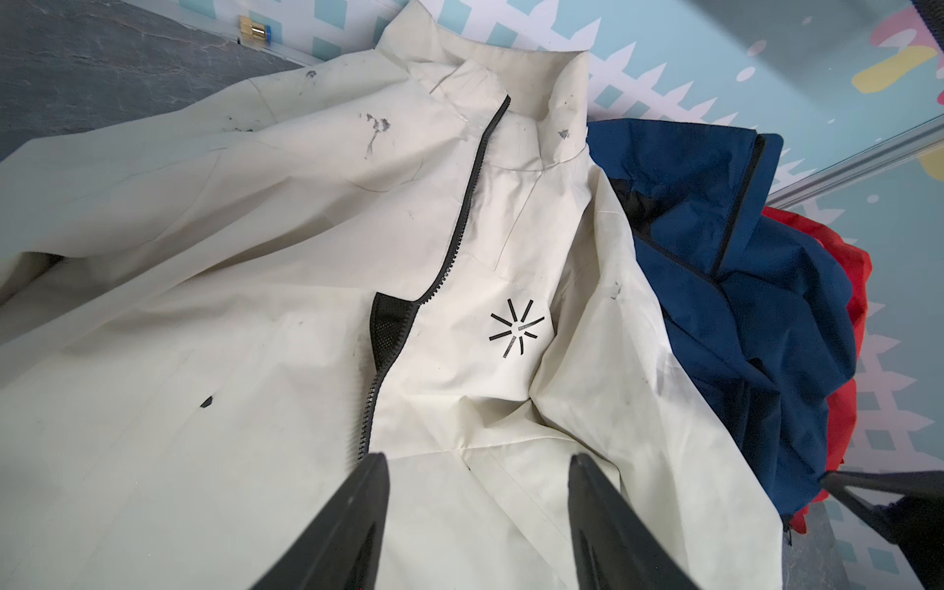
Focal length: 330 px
the black zipper at (x=762, y=142) up/down offset (gripper frame) = up 6 cm
the black zipper at (x=762, y=142) lateral offset from jaws = right 29 cm
